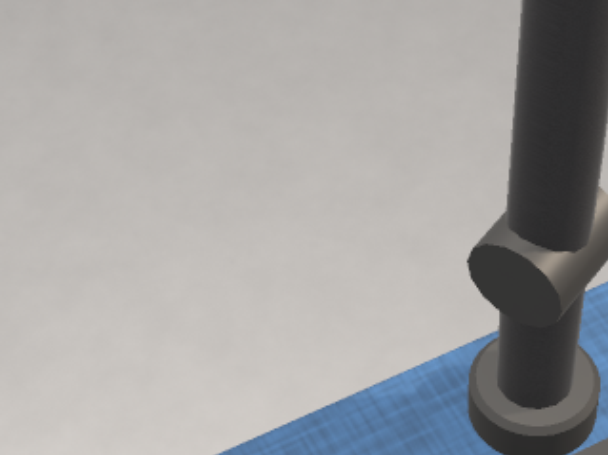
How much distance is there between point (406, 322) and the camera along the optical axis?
2.20 meters

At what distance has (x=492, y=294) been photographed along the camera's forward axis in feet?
2.96

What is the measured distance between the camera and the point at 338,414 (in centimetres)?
102.5

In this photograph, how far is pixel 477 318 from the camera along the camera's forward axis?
2198 millimetres

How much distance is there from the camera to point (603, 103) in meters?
0.80

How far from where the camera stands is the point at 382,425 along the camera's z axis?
40.10 inches
